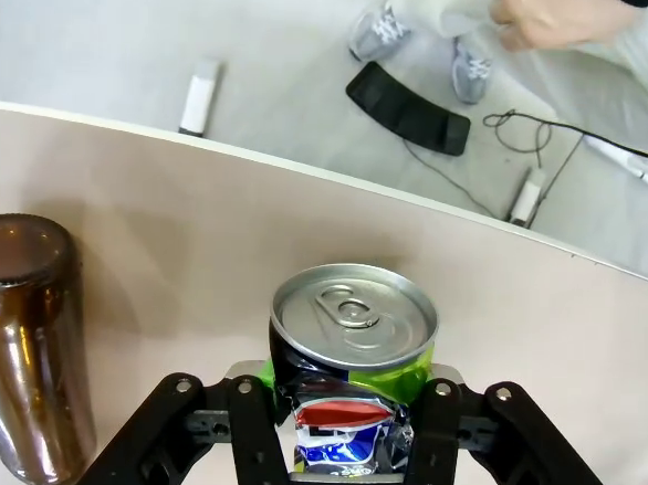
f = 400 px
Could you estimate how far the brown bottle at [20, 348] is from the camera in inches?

Depth: 3.7 inches.

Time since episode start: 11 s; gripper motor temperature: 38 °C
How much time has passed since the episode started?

11 s

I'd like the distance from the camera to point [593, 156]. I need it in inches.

Depth: 43.5 inches.

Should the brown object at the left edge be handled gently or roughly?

gently

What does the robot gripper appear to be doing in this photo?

gripping a can

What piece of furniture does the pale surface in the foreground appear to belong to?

table

